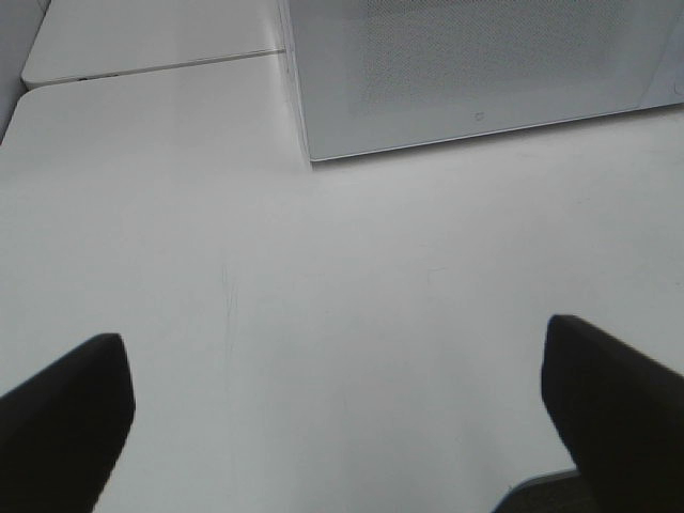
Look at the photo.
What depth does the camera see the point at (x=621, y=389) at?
9.3 cm.
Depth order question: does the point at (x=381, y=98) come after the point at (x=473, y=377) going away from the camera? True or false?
true
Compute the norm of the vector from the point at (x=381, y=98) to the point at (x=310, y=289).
It comes to 18.2 cm.
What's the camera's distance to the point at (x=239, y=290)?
Looks like 44.6 cm.
